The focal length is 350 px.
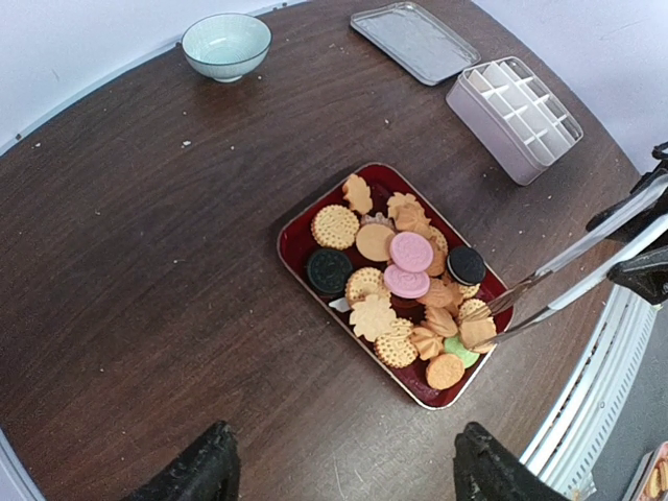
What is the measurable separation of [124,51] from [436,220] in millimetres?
487

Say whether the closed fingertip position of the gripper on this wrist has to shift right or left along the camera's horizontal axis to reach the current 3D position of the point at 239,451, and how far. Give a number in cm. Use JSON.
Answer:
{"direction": "left", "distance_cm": 9.4}

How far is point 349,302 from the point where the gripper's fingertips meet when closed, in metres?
0.232

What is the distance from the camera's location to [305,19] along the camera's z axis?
1.568 ft

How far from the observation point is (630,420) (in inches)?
14.88

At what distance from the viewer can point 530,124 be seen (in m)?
0.443

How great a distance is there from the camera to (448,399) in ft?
1.053

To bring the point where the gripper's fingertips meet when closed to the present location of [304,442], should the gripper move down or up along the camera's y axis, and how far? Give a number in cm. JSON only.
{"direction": "down", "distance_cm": 11.3}

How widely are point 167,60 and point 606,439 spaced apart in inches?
32.37

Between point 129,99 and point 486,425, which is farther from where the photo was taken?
point 129,99

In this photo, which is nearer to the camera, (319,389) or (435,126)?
(319,389)

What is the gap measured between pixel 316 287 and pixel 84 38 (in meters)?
0.440

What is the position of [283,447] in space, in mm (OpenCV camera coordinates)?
(-54, 169, 287)

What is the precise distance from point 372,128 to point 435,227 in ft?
0.495

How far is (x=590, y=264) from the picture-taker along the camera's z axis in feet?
1.467

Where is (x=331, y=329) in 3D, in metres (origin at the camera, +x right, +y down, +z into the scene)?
(-0.011, 0.065, 0.333)

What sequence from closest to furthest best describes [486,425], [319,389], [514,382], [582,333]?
[319,389] < [486,425] < [514,382] < [582,333]

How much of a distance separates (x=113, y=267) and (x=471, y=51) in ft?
2.131

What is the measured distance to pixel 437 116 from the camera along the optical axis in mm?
461

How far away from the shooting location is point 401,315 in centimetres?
35.4

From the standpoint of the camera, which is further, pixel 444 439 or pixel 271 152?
pixel 271 152

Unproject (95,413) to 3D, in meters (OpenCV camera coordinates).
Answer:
(-0.233, 0.144, 0.253)

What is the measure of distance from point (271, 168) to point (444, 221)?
0.199 metres

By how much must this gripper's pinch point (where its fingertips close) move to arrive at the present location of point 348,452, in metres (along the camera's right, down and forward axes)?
(0.004, 0.127, 0.205)

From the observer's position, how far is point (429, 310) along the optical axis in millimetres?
325

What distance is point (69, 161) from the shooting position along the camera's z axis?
32.1cm

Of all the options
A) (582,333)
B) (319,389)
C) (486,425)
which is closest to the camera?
(319,389)
